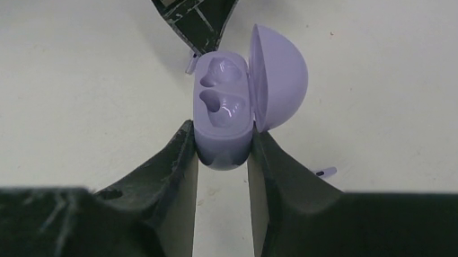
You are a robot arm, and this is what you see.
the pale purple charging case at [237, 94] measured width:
0.05 metres
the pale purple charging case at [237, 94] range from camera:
0.12 metres
